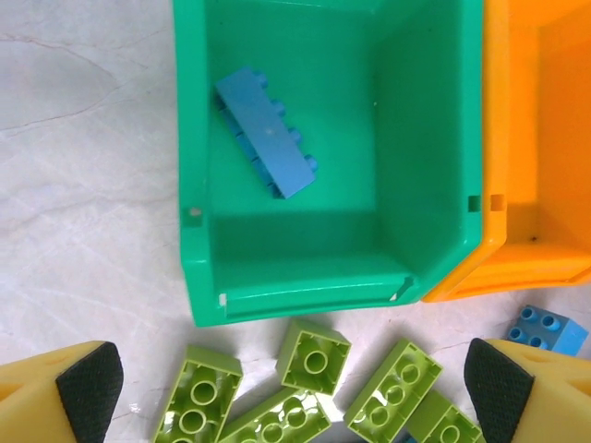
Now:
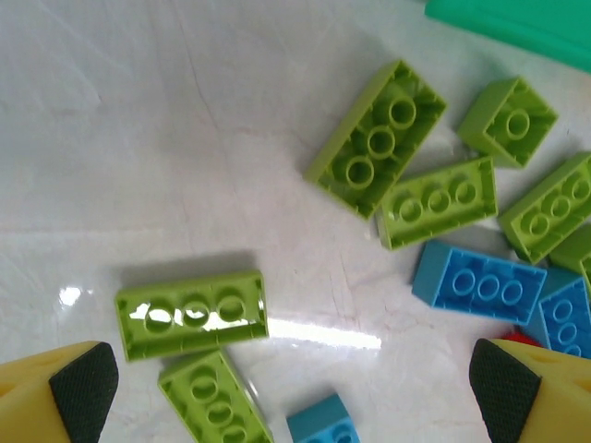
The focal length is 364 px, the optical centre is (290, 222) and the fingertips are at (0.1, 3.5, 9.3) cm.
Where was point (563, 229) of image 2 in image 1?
[405, 411]
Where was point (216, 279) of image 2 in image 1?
out of view
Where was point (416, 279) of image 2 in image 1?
out of view
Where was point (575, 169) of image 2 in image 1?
[401, 355]
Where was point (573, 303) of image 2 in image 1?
out of view
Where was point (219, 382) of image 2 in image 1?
out of view
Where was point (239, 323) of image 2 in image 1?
out of view
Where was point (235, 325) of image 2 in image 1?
out of view
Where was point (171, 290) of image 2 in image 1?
out of view
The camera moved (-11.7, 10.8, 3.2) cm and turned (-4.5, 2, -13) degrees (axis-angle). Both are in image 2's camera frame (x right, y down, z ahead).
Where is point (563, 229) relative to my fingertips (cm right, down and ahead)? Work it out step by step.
Same point in image 1: (405, 411)
Lens distortion: small
Corrected for the turn = (405, 411) rotated by (4.5, -2, 13) degrees = (347, 393)
Disparity in x = 347 - 563 = -216 px
Pixels from centre = 347 - 290 = 57 px
Depth = (focal length * move right - pixels from centre * move ahead) / disparity = (364 * (-11.7) - 57 * 3.2) / (-216) = (-4258.8 - 182.4) / (-216) = -4441.2 / (-216) = 20.6 cm
Right of the camera ~ 15.7 cm
Down from the camera ~ 0.4 cm
Offset = (right, down, depth) - fingertips = (15.7, 0.4, 20.6) - (0.1, 3.5, 9.3) = (15.6, -3.1, 11.3) cm
Between the fingers? no
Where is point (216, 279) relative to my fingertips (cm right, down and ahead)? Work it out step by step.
Same point in image 1: out of view, so can't triangulate
Depth ~ 16.5 cm
Right of the camera = (x - centre x) * depth / focal length = (216 - 290) * 16.5 / 364 = -3.4 cm
Down from the camera = (y - centre y) * depth / focal length = (279 - 222) * 16.5 / 364 = 2.6 cm
Offset = (right, down, depth) - fingertips = (-3.4, 2.6, 16.5) - (0.1, 3.5, 9.3) = (-3.5, -0.9, 7.2) cm
Between the fingers? no
